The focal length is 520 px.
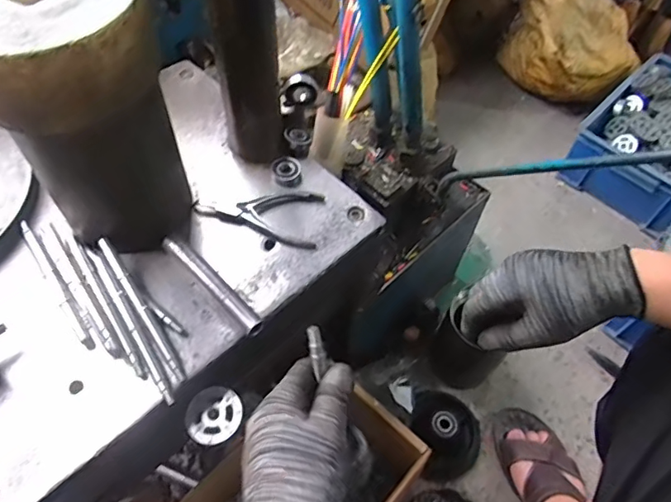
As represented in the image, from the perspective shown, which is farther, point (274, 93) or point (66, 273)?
point (274, 93)

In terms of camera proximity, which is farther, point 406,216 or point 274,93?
point 406,216

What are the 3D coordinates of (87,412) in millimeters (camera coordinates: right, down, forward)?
(-220, 143, 463)

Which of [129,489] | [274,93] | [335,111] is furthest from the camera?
[129,489]

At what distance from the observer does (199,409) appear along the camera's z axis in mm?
498

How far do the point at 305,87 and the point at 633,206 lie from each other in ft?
2.915

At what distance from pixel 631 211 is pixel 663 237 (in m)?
0.264

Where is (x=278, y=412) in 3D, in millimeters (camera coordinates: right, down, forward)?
(-40, 114, 370)

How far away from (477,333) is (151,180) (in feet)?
1.132

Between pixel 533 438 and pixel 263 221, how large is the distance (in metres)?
0.622

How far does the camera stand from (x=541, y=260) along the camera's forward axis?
1.537 feet

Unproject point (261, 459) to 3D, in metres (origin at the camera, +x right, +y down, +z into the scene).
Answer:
(-0.051, 0.143, 0.358)

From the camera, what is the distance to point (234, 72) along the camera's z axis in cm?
53.6

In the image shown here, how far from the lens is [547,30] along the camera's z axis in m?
1.202

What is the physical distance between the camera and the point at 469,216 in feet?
2.963

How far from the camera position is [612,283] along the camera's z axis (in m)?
0.431

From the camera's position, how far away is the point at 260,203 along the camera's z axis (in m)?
0.580

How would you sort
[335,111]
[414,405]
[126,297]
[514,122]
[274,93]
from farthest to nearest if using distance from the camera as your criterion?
[514,122] > [414,405] > [335,111] > [274,93] > [126,297]

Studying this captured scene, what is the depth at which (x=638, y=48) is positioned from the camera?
150.8 centimetres

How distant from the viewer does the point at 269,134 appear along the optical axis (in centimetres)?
61.5

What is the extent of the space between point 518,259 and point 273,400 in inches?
9.92

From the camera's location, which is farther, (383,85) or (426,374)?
(426,374)

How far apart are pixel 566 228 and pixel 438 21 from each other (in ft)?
1.821
